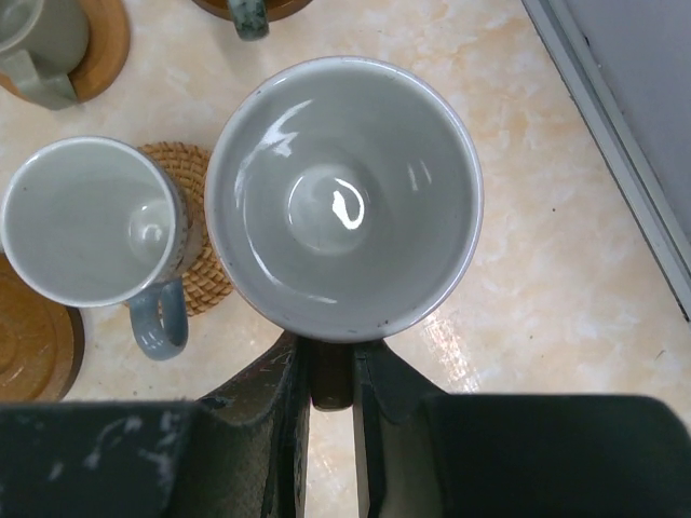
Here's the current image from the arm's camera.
1. When you look at this picture and think about how far things are from the camera, which would you say is nearer, pixel (174, 191) or pixel (614, 138)?
pixel (174, 191)
2. Which is farther from the spot the photo was taken from, pixel (221, 73) or pixel (11, 231)?
pixel (221, 73)
3. Pixel (221, 73) is how far from pixel (226, 234)? Measure in centimetres.
20.0 centimetres
